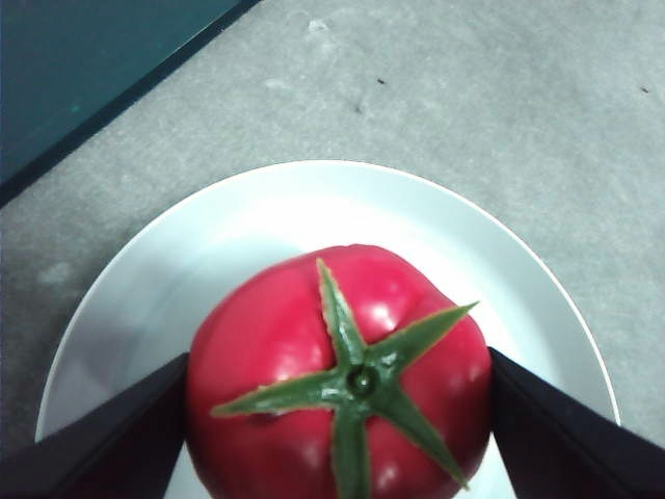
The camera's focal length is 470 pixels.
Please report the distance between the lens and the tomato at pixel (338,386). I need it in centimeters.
9.9
